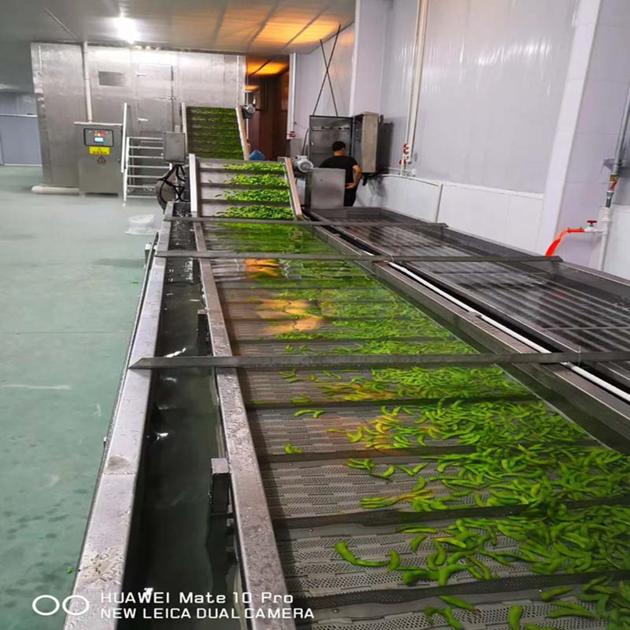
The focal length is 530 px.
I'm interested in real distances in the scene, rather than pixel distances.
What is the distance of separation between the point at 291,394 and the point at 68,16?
1248 cm

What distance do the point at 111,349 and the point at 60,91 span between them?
43.2 ft

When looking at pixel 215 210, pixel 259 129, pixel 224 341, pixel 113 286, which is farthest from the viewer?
pixel 259 129

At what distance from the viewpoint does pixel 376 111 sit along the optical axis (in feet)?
32.8

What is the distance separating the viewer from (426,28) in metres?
7.97

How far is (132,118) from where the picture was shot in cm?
1474

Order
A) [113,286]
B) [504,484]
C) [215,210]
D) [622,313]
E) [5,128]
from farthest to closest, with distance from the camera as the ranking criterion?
[5,128] → [215,210] → [113,286] → [622,313] → [504,484]

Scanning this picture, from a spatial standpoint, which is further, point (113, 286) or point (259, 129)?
point (259, 129)

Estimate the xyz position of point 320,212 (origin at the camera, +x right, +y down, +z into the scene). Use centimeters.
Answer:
(8, -144, 754)

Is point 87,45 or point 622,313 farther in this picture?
point 87,45

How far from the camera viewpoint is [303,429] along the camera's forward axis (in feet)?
6.80

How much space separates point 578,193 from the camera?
477 cm

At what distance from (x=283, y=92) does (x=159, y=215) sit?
11148mm

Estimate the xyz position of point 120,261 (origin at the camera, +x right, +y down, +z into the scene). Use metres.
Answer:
(-2.43, -0.67, 6.70)

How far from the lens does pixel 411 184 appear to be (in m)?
8.22

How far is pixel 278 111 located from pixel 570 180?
57.0ft

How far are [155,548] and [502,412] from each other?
1.44 metres

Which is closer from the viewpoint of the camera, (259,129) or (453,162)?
(453,162)

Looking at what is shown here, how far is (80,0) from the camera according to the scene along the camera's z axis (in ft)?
33.5

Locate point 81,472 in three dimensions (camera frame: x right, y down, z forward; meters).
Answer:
(-1.05, 0.71, 2.40)

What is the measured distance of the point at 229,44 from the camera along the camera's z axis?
551 inches

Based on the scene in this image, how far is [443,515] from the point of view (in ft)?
5.35

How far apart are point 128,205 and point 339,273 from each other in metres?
9.05
